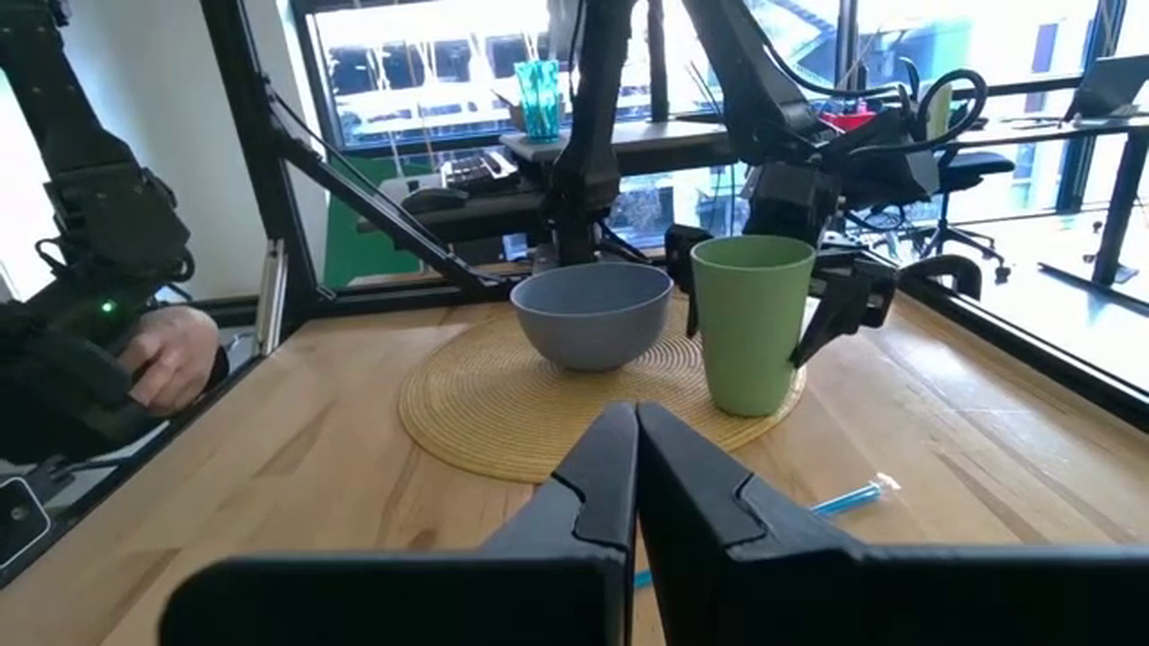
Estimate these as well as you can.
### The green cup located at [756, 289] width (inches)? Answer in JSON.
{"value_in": 2.8}

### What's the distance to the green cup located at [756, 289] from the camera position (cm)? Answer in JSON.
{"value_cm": 38.7}

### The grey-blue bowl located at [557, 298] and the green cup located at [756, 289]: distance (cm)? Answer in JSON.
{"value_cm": 23.9}

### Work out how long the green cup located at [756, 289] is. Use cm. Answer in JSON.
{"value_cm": 13.6}

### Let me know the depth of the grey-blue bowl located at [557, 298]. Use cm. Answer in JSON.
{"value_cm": 57.9}

